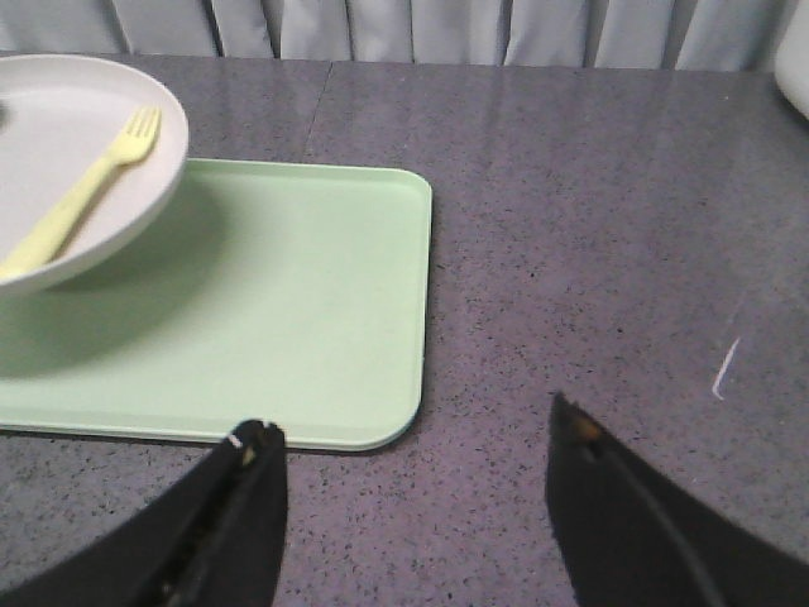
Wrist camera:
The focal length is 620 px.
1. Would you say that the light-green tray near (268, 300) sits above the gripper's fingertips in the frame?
Yes.
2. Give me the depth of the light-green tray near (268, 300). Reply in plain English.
Estimated at 406 millimetres.
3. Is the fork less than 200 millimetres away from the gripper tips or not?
No
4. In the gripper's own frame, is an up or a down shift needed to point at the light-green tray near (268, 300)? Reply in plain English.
It's down.
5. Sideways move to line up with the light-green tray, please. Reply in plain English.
Roughly 91 millimetres left.
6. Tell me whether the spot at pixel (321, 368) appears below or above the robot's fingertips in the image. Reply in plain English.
In the image, the spot at pixel (321, 368) is above the robot's fingertips.
